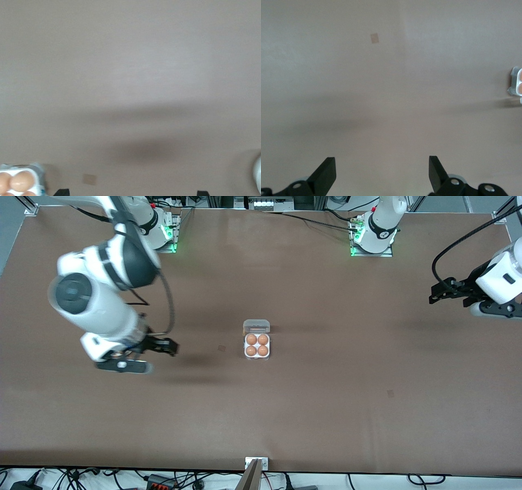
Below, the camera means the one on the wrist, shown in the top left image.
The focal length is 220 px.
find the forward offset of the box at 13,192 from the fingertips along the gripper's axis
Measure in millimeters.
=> 268 millimeters
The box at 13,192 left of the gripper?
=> yes
